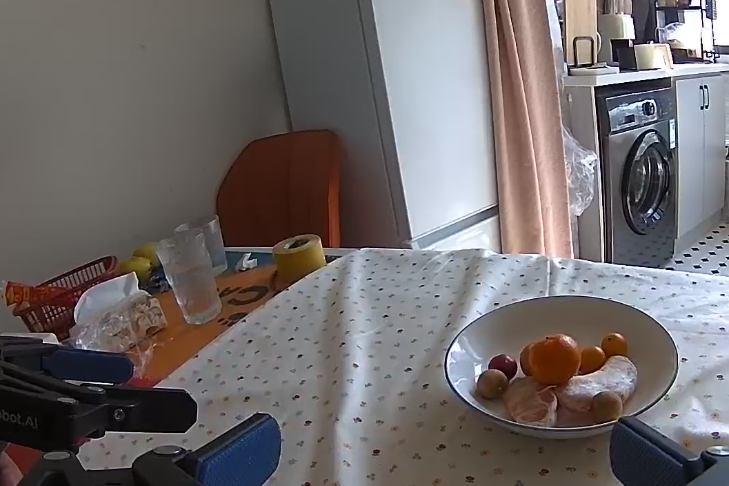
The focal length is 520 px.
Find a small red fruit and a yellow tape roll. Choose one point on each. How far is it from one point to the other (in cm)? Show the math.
Small red fruit: at (502, 364), depth ≈ 45.7 cm
Yellow tape roll: at (298, 257), depth ≈ 76.3 cm
Offset in the image plane ≈ 29.7 cm
Depth offset = 76.3 − 45.7 = 30.6 cm
Total distance = √(offset in the image plane² + depth offset²) = √(29.7² + 30.6²) = 42.6 cm
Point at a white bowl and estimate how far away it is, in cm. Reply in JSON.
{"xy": [649, 337], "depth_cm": 44.9}
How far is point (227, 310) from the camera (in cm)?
71.6
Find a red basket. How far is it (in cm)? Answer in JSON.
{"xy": [66, 288], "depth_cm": 70.1}
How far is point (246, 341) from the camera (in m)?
0.604
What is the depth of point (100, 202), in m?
1.195
